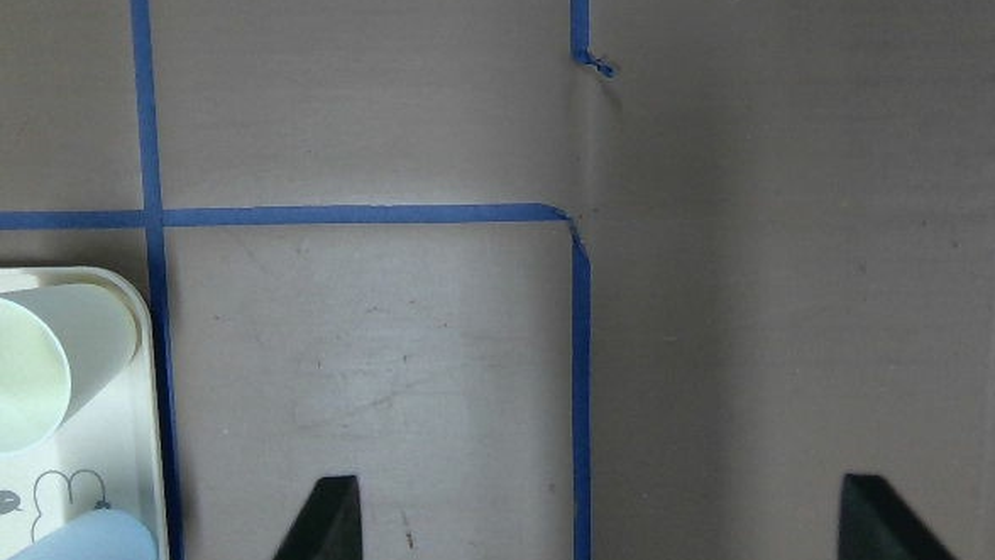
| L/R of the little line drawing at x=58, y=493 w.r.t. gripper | left |
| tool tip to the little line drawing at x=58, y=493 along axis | 0.285 meters |
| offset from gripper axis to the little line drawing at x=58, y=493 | 0.303 meters to the left / 0.144 meters down |
